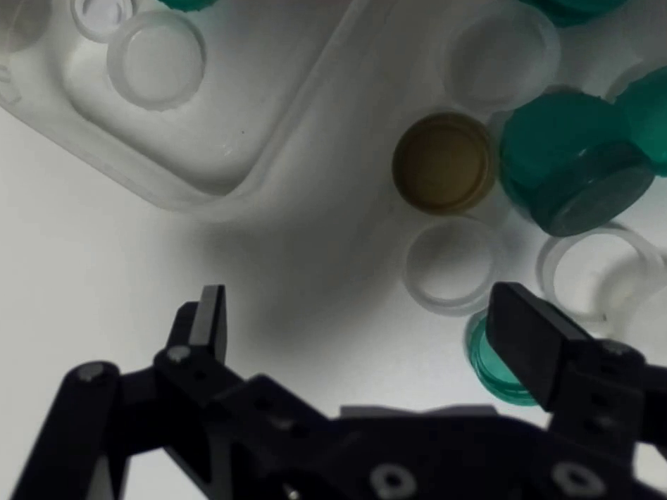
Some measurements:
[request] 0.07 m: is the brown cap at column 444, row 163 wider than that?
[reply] no
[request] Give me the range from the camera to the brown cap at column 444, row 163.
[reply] ~19.3 cm
